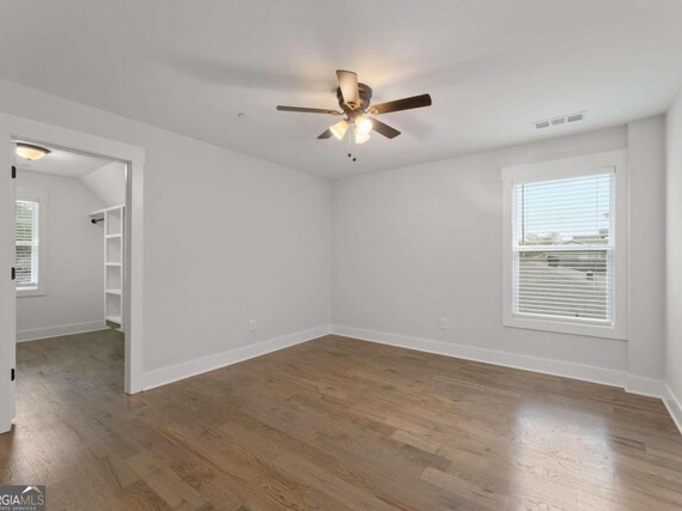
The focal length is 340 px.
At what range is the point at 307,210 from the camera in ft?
16.7

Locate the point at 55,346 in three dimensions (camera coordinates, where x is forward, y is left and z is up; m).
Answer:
(4.89, 4.01, -1.29)

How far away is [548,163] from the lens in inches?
140

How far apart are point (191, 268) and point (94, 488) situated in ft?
6.97

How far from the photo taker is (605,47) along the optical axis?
1.98m

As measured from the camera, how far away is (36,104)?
2.64 meters

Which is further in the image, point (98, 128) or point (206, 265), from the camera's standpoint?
point (206, 265)

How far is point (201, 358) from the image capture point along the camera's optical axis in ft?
12.3

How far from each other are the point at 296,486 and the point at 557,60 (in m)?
3.05

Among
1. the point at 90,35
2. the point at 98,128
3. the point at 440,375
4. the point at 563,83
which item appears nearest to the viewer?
the point at 90,35

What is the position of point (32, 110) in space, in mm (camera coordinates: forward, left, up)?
(2626, 2322, 1096)

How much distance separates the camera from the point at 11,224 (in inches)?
101

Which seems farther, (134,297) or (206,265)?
(206,265)

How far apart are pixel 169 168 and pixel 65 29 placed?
160 cm

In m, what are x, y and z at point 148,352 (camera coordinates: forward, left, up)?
(3.29, 1.84, -0.93)

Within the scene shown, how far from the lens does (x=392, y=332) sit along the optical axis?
15.8 feet

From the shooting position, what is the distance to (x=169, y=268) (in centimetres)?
348

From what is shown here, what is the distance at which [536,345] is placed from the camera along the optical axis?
3.63 meters

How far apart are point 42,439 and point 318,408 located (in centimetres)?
191

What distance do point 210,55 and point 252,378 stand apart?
9.49ft

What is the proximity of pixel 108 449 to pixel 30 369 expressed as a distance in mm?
2567

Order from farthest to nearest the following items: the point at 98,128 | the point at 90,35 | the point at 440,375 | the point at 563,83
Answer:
the point at 440,375, the point at 98,128, the point at 563,83, the point at 90,35
